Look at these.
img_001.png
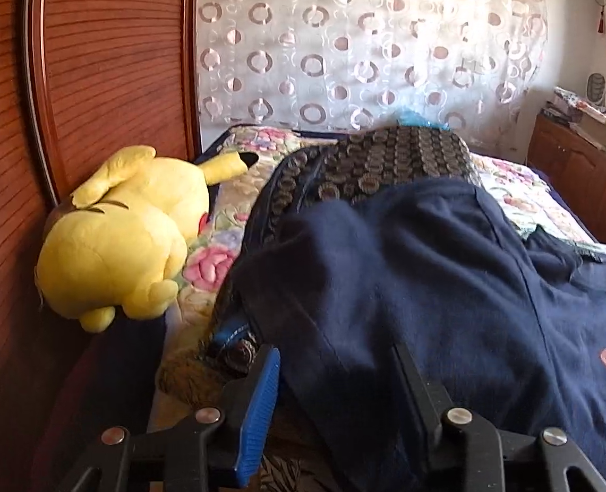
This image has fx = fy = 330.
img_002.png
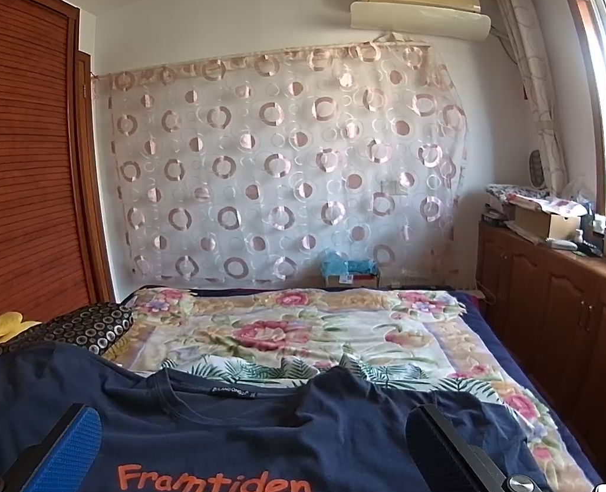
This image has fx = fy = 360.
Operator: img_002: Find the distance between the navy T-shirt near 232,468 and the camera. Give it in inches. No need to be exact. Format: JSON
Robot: {"estimate_in": 12}
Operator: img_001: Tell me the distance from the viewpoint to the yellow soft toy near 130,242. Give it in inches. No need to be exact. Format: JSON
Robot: {"estimate_in": 16}
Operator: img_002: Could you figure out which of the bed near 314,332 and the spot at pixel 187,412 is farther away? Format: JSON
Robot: {"estimate": "bed near 314,332"}
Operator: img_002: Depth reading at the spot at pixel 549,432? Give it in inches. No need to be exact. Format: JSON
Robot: {"estimate_in": 24}
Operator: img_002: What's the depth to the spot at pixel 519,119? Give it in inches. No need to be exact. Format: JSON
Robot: {"estimate_in": 77}
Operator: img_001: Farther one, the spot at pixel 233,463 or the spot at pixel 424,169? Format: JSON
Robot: {"estimate": "spot at pixel 424,169"}
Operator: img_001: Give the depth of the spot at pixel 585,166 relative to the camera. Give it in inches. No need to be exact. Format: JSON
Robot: {"estimate_in": 51}
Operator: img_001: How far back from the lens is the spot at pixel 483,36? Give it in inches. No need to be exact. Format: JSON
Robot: {"estimate_in": 57}
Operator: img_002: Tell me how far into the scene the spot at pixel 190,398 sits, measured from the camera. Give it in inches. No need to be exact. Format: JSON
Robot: {"estimate_in": 16}
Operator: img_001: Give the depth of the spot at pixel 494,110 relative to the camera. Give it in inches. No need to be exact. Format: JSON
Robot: {"estimate_in": 67}
